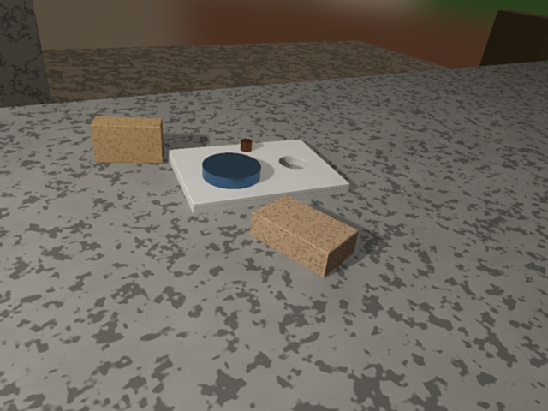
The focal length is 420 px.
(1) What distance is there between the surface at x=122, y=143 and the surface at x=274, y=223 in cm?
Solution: 19.0
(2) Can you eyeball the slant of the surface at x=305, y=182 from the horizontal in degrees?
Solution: 0
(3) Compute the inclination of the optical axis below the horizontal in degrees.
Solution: 31
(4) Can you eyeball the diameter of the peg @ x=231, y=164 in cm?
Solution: 5.4
